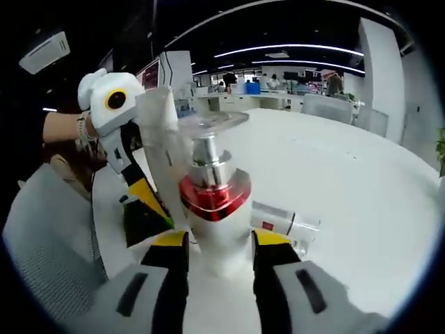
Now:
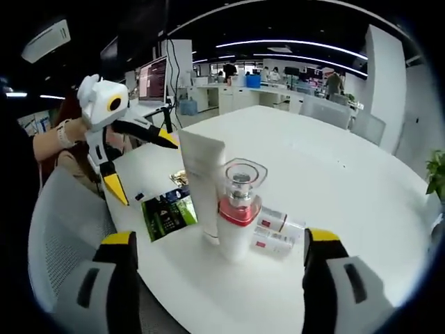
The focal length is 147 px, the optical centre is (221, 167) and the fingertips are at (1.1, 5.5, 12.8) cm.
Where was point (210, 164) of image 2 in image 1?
[161, 126]
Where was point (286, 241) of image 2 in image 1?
[297, 247]
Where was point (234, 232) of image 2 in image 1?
[205, 229]
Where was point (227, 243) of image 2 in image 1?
[205, 251]
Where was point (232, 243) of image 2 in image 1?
[211, 249]
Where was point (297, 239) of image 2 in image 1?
[312, 243]
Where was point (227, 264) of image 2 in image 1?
[215, 280]
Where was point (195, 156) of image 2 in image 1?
[150, 121]
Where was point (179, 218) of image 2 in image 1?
[160, 221]
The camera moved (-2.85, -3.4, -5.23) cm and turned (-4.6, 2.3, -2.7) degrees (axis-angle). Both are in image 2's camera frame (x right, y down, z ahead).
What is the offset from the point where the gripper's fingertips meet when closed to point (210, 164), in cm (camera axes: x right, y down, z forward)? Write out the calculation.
Same point in image 1: (161, 126)
Lens distortion: small
Corrected for the turn = (161, 126) rotated by (4.6, -2.3, 2.7) degrees = (155, 109)
Parallax in x = 155 − 210 = -55 px
Pixels from centre = 155 − 221 = -66 px
Depth = (focal length × move right − pixels from centre × move ahead) / parallax = (147 × (-2.85) − (-66) × (-5.23)) / (-55) = (-418.95 − 345.18) / (-55) = -764.13 / (-55) = 13.9 cm
Right of the camera = (x − centre x) × depth / focal length = (210 − 221) × 13.9 / 147 = -1.0 cm
Down from the camera = (y − centre y) × depth / focal length = (164 − 167) × 13.9 / 147 = -0.3 cm
Offset = (right, down, depth) − fingertips = (-1.0, -0.3, 13.9) − (1.1, 5.5, 12.8) = (-2.1, -5.8, 1.1) cm
Between the fingers? no
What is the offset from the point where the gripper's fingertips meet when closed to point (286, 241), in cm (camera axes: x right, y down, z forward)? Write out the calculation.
Same point in image 1: (297, 247)
Lens distortion: too large to triangulate
Estimated depth ≈ 19.3 cm
Right of the camera ≈ 10.4 cm
Down from the camera ≈ 11.8 cm
Offset = (right, down, depth) − fingertips = (10.4, 11.8, 19.3) − (1.1, 5.5, 12.8) = (9.3, 6.3, 6.5) cm
Between the fingers? no
